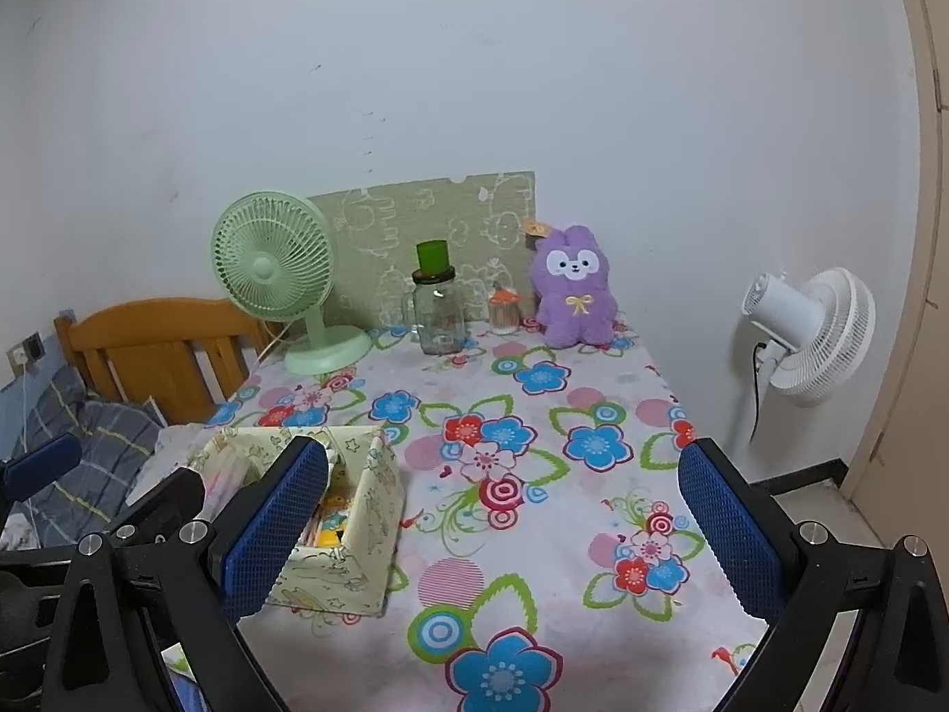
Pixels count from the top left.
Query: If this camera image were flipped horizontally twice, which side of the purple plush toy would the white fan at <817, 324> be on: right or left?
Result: right
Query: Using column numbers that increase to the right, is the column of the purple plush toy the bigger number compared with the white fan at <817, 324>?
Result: no
